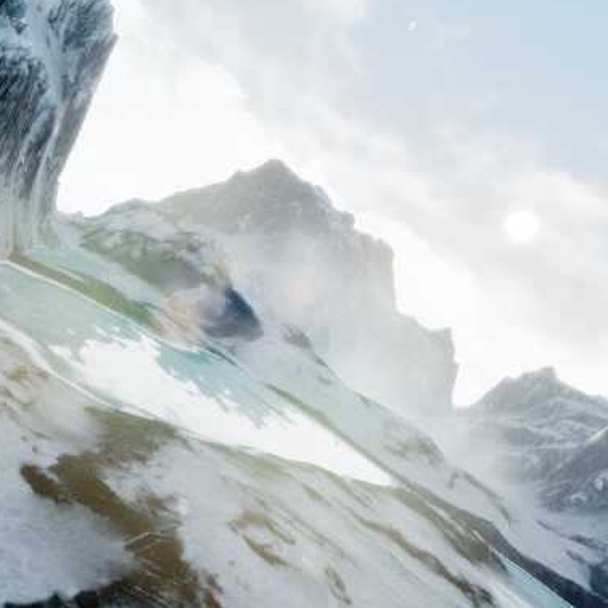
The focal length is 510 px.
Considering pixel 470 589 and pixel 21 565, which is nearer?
pixel 21 565

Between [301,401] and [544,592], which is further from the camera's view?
[301,401]

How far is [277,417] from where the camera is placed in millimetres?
22492

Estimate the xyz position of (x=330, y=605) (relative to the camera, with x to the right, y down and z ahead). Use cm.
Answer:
(24, 311, 538)

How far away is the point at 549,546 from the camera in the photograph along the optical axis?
109 ft

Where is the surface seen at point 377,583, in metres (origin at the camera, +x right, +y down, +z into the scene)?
(0.97, 3.90, 7.36)

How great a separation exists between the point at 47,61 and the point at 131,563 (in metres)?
24.5

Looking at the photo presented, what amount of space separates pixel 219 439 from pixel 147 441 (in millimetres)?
6184

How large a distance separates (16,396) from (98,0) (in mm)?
27321

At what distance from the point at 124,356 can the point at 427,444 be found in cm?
2634

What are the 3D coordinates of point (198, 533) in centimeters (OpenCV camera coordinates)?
(-111, 235, 520)

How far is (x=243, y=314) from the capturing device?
128 ft

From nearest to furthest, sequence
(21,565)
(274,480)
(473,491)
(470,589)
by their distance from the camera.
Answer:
(21,565) < (274,480) < (470,589) < (473,491)

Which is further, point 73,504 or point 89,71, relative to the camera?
point 89,71

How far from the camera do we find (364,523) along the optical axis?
515 inches

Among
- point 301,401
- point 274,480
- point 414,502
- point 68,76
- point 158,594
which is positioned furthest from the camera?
point 301,401

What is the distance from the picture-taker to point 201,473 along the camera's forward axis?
7.01 meters

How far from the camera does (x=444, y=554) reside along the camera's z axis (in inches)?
603

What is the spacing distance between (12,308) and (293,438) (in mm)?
12532

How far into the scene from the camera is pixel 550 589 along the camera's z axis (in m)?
25.1

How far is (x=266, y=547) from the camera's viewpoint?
572cm

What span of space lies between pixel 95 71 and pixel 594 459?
2309 inches

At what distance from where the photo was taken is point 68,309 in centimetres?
1669
